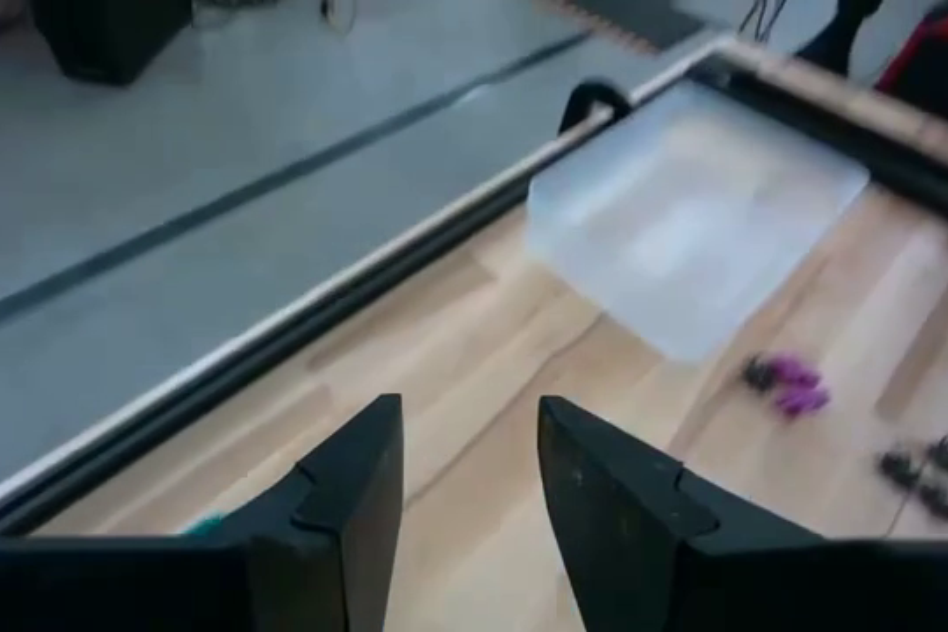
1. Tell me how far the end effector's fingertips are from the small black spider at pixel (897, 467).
16.7 in.
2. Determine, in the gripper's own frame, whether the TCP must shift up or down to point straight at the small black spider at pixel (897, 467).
Down.
